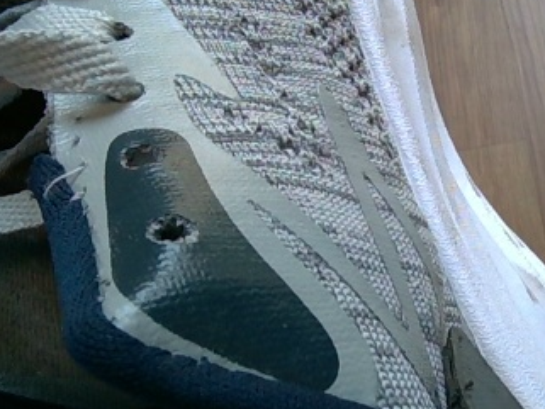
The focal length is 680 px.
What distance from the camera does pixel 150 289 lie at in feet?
0.22

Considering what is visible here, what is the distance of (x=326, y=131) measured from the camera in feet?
0.31

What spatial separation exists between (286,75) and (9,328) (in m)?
0.06

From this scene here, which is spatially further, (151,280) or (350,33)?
(350,33)

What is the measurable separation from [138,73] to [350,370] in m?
0.05

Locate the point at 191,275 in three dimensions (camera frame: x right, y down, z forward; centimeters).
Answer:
(-0.8, 0.7, 6.8)

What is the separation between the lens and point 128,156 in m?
0.08

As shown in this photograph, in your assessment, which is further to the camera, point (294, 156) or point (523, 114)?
point (523, 114)

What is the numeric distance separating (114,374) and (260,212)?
0.02 meters

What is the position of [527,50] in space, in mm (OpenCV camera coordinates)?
(218, -133, 555)

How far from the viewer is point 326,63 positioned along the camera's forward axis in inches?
4.29

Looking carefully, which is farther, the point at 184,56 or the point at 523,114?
the point at 523,114

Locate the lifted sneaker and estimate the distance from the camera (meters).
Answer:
(255, 38), 0.102 meters

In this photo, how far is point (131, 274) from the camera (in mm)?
68

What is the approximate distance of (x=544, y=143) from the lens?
0.51m

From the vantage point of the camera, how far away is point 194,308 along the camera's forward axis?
6.6 centimetres

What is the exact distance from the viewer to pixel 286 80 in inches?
3.87
